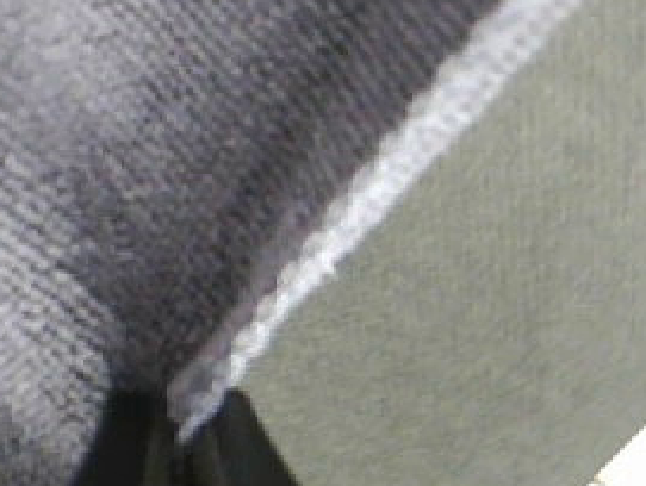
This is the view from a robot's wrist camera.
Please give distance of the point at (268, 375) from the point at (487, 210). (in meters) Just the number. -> 0.05
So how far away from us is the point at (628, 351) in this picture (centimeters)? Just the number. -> 22
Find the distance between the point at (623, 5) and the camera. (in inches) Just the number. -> 7
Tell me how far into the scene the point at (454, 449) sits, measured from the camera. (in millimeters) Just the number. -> 228
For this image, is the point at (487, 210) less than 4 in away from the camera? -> no
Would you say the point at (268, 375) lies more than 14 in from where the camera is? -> no
